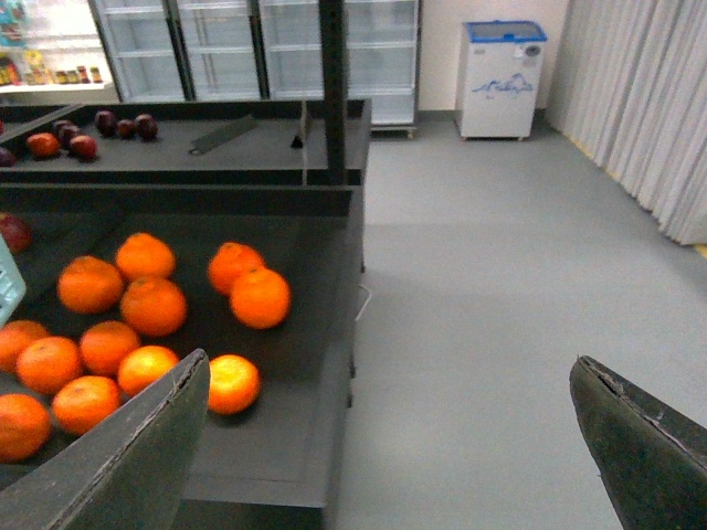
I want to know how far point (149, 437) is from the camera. 0.074 meters from the camera.
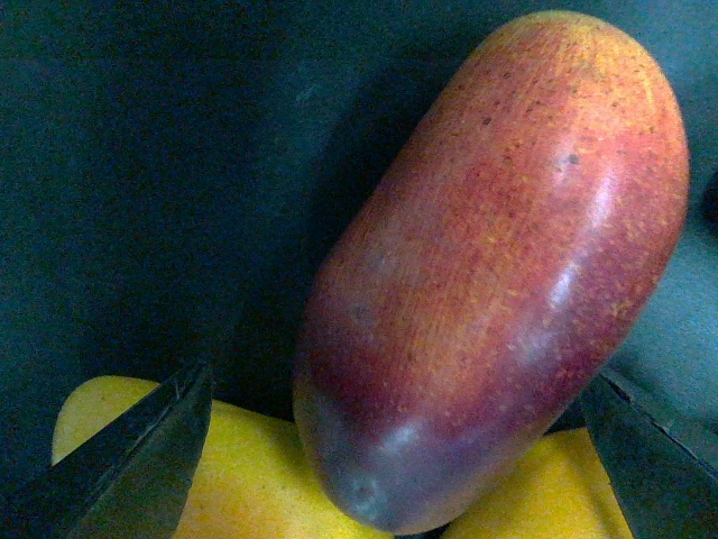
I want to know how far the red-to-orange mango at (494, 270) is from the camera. 0.070 meters from the camera.
